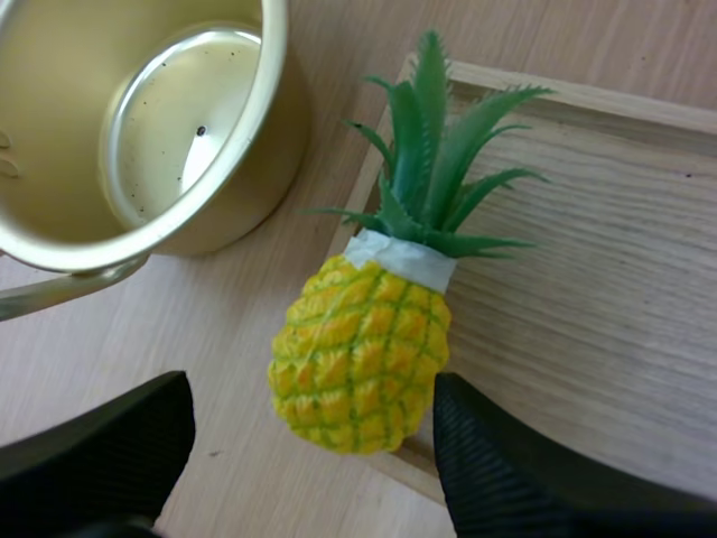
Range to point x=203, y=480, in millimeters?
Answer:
It's about 209 millimeters away.
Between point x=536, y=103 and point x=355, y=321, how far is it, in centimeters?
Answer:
I get 11.4 centimeters.
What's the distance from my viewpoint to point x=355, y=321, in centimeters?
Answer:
Depth: 12.6 centimeters.
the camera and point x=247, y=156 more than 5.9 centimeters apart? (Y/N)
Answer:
Y
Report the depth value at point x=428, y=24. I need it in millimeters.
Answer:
Point x=428, y=24 sits about 206 millimeters away.
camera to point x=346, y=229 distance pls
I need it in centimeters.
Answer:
Somewhere near 17.8 centimeters.
